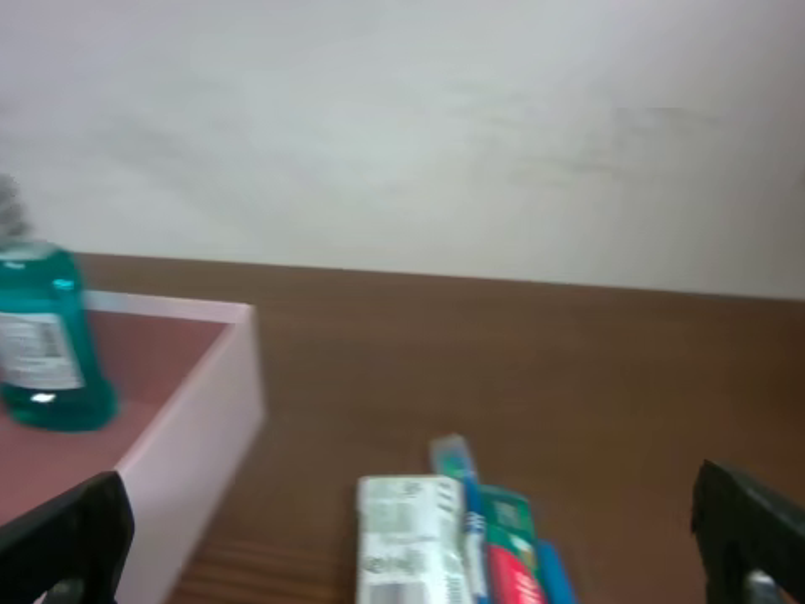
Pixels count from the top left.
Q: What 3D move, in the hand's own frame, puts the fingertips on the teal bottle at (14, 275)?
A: left 0.221 m, then down 0.046 m, then forward 0.219 m
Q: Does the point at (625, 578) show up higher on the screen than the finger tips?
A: no
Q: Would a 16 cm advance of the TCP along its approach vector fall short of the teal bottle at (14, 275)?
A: yes
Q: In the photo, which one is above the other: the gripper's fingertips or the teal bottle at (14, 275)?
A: the teal bottle at (14, 275)
